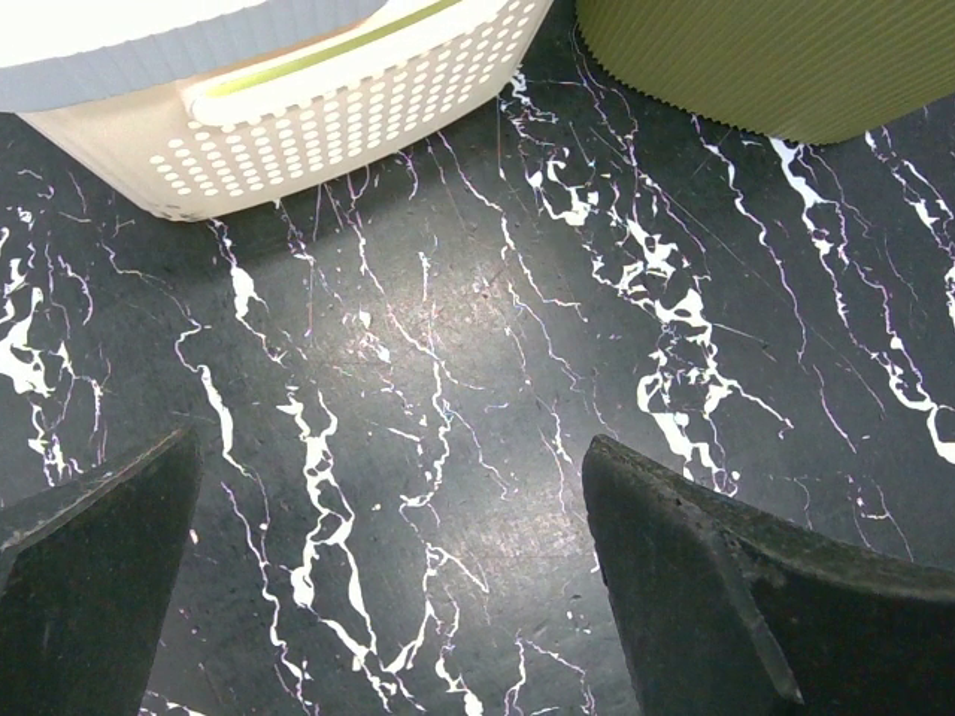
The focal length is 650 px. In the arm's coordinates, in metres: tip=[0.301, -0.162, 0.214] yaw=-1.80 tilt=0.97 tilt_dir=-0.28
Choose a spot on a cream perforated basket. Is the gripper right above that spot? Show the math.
Cream perforated basket: at (212, 142)
Where the gripper would land: (370, 436)
Error right in the image: about -0.065 m
Error up in the image: about 0.116 m
Image right, in the arm's axes = (cos(yaw), sin(yaw)) = (cos(-1.80), sin(-1.80)) = (-0.227, -0.974)
Image up, in the arm's axes = (-sin(yaw), cos(yaw)) = (0.974, -0.227)
Move = error right * image right + error up * image up = -0.065 * (-0.227, -0.974) + 0.116 * (0.974, -0.227) = (0.128, 0.037) m
New position = tip + move = (0.301, -0.162) + (0.128, 0.037) = (0.429, -0.125) m
Length of the move = sqrt(0.128^2 + 0.037^2) = 0.133 m
Lined up (within 0.02 m)? 0.133 >= 0.02, so no
